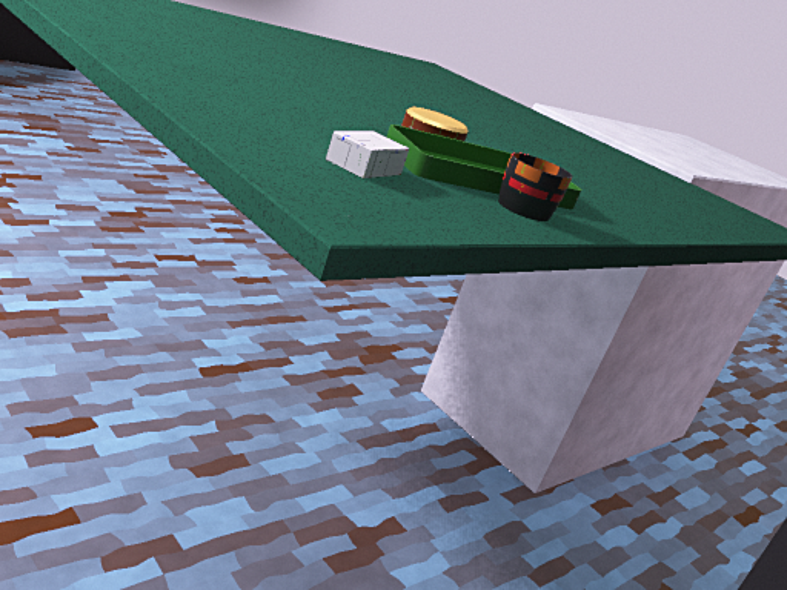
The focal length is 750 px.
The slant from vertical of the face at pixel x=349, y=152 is 0 deg.
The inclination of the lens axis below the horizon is 23 deg.
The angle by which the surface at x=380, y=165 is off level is 90 deg.
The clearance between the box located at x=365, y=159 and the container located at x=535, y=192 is 11.0 cm.
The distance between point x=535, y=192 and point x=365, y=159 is 18.6 cm.
